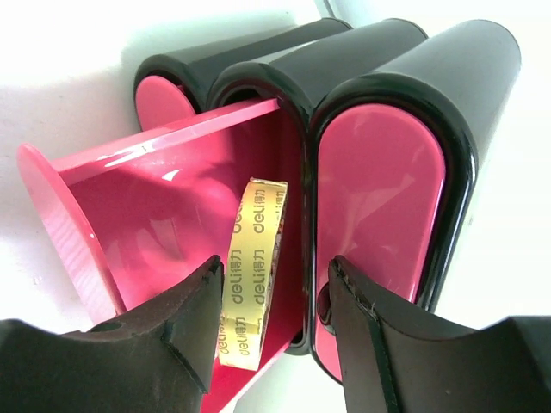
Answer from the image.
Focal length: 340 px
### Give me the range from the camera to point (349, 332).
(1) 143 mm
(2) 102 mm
2

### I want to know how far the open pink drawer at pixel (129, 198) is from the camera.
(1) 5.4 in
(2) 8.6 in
1

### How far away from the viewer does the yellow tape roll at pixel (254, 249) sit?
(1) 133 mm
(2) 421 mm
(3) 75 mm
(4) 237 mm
1

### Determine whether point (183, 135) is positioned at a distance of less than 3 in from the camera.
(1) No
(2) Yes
1

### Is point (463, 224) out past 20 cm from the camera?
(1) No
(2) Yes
1

